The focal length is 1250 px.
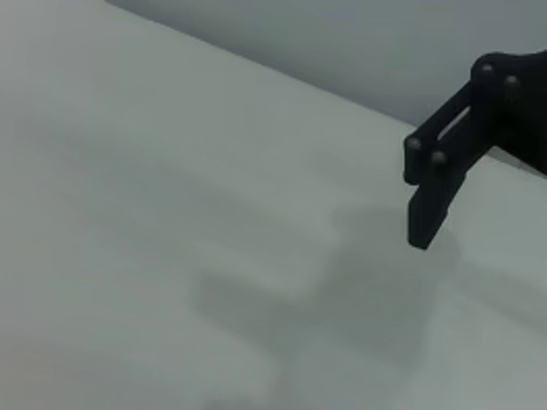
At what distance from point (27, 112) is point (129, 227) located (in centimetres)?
12.8

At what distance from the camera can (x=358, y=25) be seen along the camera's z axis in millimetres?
959

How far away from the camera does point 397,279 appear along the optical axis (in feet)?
2.361

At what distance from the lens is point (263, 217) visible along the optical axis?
0.732m

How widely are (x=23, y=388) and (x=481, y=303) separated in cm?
30.9

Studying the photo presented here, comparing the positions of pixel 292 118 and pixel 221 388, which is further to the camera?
pixel 292 118

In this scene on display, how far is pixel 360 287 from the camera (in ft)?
2.283

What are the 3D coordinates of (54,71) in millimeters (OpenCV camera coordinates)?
(-143, -88, 826)

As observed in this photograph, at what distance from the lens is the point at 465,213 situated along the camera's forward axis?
839mm

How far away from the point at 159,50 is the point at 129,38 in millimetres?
25

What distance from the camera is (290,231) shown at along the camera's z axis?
72.8 centimetres

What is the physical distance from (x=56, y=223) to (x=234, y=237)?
0.338 ft

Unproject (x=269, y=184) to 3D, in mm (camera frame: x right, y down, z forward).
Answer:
(-3, -13, 778)

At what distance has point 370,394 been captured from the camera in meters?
0.599

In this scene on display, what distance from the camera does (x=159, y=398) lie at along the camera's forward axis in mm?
541

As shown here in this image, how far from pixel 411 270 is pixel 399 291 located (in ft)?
0.107

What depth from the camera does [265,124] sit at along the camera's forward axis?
86.5 cm

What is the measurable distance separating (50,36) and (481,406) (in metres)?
0.427

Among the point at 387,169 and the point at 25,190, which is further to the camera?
the point at 387,169

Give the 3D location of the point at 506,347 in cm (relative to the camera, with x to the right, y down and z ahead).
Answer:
(12.8, 7.8, 68.9)
